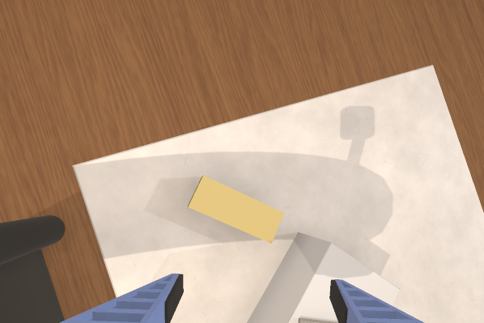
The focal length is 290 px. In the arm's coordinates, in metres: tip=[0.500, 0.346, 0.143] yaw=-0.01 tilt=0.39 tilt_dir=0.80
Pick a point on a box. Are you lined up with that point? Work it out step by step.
Box: at (311, 290)
Going straight down, the gripper lands at: (213, 237)
Gap right in the picture: about 0.084 m
Gap up in the picture: about -0.039 m
Picture right, in the arm's axes = (cos(yaw), sin(yaw)) = (cos(-0.01), sin(-0.01)) = (1.000, -0.010)
Picture up, in the arm's axes = (-sin(yaw), cos(yaw)) = (0.010, 1.000)
Move = gap right * picture right + gap up * picture up = 0.084 * (1.000, -0.010) + (-0.039) * (0.010, 1.000) = (0.084, -0.040) m
New position = tip + move = (0.500, 0.346) + (0.084, -0.040) = (0.584, 0.306) m
Distance to move = sqrt(0.084^2 + (-0.040)^2) = 0.093 m
Lined up (within 0.02 m)? 0.093 >= 0.02, so no
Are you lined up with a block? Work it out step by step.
Block: at (235, 209)
Going straight down, the gripper lands at: (213, 237)
Gap right in the picture: about 0.021 m
Gap up in the picture: about 0.033 m
Picture right, in the arm's axes = (cos(yaw), sin(yaw)) = (cos(-0.01), sin(-0.01)) = (1.000, -0.010)
Picture up, in the arm's axes = (-sin(yaw), cos(yaw)) = (0.010, 1.000)
Move = gap right * picture right + gap up * picture up = 0.021 * (1.000, -0.010) + 0.033 * (0.010, 1.000) = (0.021, 0.033) m
New position = tip + move = (0.500, 0.346) + (0.021, 0.033) = (0.521, 0.379) m
Distance to move = sqrt(0.021^2 + 0.033^2) = 0.039 m
Lined up (within 0.02 m)? 0.039 >= 0.02, so no
